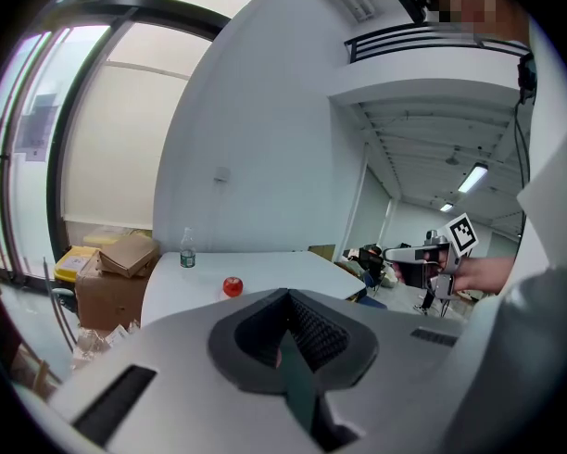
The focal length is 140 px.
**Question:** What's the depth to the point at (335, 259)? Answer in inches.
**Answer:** Somewhere near 86.8 inches.

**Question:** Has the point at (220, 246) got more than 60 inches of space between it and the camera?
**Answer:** No

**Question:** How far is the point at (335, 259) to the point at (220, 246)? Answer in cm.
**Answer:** Somewhere around 186.9 centimeters.

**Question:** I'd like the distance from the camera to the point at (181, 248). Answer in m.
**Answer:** Maybe 0.498 meters.

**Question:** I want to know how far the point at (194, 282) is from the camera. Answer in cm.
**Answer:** That's 52.6 centimeters.

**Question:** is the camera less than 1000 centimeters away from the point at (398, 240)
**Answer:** Yes

